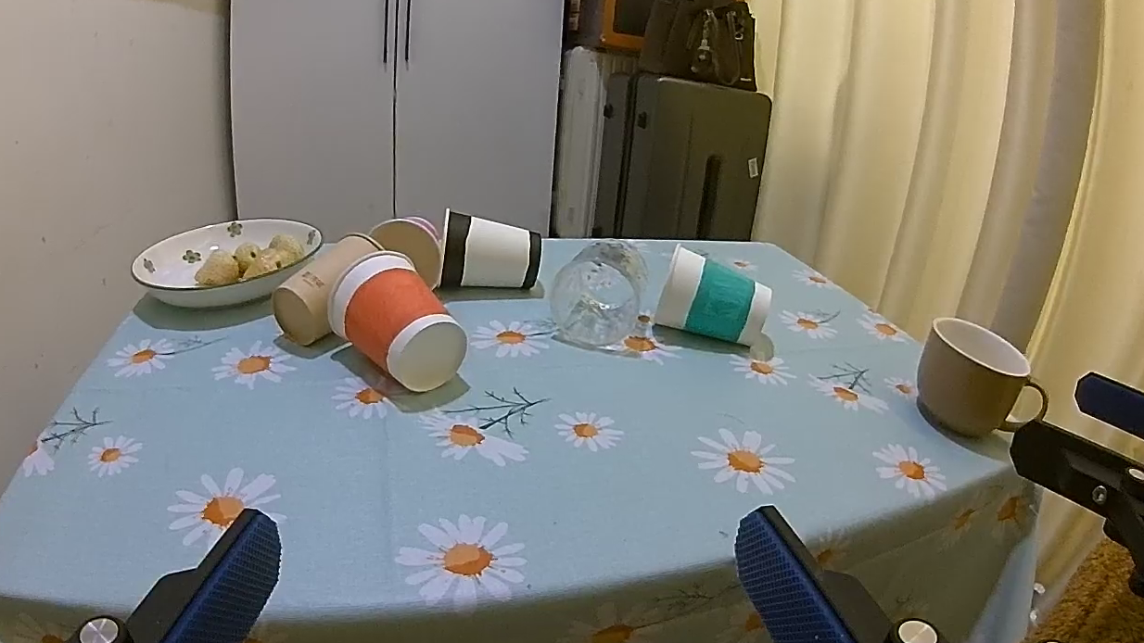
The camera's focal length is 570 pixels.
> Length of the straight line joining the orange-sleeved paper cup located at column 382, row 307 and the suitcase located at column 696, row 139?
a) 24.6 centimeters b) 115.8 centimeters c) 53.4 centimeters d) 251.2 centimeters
b
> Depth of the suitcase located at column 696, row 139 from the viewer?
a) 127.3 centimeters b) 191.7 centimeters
a
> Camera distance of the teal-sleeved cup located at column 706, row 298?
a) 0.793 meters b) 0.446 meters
b
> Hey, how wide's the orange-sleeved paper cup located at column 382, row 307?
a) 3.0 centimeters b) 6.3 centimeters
b
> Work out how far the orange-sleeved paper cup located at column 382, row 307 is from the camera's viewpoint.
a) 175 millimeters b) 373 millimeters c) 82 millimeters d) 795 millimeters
b
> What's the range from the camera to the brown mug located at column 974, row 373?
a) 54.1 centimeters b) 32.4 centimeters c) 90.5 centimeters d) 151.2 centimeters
b
